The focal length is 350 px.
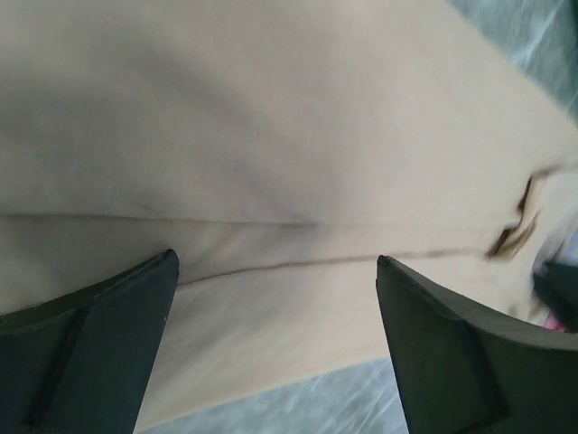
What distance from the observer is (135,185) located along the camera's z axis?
0.426 feet

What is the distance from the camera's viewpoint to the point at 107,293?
9.7cm

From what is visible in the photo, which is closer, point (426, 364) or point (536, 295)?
point (426, 364)

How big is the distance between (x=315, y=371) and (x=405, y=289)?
175mm

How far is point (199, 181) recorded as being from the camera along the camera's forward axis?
0.471ft

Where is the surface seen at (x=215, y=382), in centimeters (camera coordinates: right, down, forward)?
(-4.2, 9.4, 20.2)

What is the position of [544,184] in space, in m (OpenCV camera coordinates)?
(0.258, -0.035, 0.352)

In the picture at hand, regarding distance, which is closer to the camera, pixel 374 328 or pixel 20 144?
pixel 20 144

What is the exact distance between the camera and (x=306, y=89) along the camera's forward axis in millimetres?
154

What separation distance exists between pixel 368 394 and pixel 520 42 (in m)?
0.311

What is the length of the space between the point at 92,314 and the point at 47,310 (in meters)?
0.010

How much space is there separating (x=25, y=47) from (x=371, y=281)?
0.222m

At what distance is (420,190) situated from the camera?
0.235 meters

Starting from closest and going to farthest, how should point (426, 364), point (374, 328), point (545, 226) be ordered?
point (426, 364) → point (374, 328) → point (545, 226)

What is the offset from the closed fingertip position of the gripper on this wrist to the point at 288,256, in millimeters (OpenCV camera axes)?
(6, 2, 43)

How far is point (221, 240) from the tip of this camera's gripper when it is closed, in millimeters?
29

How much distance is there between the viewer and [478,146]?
0.254 m

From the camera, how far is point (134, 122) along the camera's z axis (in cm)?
12.1

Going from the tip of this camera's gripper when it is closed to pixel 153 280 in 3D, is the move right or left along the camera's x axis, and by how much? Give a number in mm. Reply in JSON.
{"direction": "left", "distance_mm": 42}

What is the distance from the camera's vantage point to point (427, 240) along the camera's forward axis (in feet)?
0.883

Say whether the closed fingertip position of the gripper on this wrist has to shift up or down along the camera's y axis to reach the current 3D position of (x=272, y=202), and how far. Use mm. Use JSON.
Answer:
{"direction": "up", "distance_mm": 26}

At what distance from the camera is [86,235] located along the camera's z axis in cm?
12.8

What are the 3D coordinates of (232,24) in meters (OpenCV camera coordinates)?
(-0.020, -0.069, 0.125)

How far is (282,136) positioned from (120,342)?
0.102m

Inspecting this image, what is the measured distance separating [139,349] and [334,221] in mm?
121

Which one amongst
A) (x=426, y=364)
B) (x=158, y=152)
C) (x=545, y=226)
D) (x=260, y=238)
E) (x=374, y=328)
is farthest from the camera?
(x=545, y=226)

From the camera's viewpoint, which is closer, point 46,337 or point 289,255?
point 46,337
